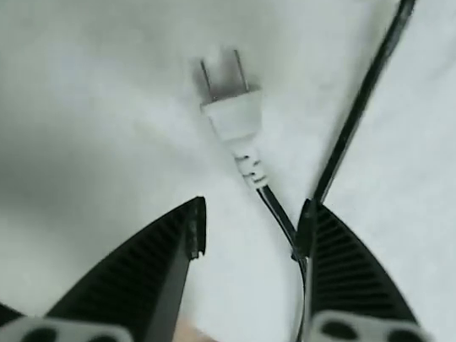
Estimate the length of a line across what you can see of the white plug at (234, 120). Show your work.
Physical span ≈ 2.0 cm
Edge pixels: (211, 122), (261, 118)
Apparent span = sqrt((261 - 211)^2 + (122 - 118)^2) = 50 px
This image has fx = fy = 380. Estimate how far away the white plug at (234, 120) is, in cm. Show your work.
Depth = focal length * physical span / apparent span = 380 * 2.0 / 50 = 15.2 cm
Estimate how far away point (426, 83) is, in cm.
14.7
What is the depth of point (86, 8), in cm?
13.7
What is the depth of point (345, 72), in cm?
14.5
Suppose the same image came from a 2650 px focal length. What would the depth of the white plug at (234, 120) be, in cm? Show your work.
Depth = focal length * physical span / apparent span = 2650 * 2.0 / 50 = 106.0 cm
